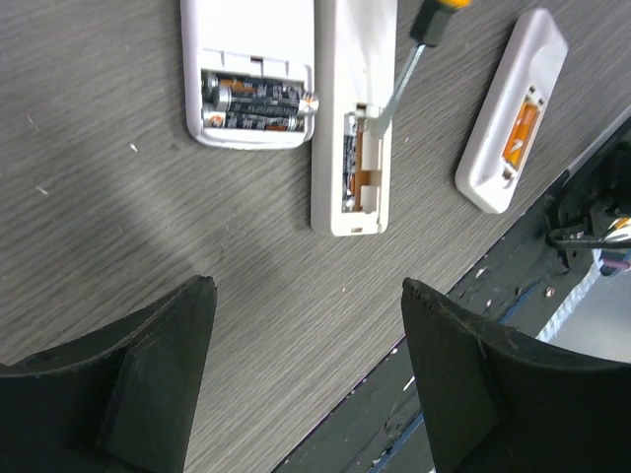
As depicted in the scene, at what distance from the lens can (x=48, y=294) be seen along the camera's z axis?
0.14 meters

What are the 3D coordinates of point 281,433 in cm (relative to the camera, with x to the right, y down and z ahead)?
(-1.9, 10.4, 20.6)

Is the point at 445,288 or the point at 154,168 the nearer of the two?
the point at 154,168

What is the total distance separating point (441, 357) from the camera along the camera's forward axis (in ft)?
0.34

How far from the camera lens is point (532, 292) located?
316mm

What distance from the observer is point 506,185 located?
24.5 centimetres

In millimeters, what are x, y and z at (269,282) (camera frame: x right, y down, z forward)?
(-23, 21, 189)

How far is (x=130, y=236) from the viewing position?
0.501 feet

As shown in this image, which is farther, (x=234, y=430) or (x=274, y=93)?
(x=234, y=430)

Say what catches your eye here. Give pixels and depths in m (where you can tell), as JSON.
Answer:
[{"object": "narrow remote", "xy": [352, 59], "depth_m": 0.171}, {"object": "screwdriver", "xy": [398, 87]}, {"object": "wide remote", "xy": [246, 39], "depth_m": 0.149}]

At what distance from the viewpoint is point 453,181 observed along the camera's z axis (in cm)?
24.8

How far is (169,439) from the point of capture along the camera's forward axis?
0.330ft

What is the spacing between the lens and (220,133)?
152mm

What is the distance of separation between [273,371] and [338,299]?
0.168 feet

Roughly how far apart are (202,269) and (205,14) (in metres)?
0.10

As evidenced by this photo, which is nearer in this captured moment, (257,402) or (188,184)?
(188,184)

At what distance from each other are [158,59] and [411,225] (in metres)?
0.16

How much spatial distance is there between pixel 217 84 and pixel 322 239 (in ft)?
0.30
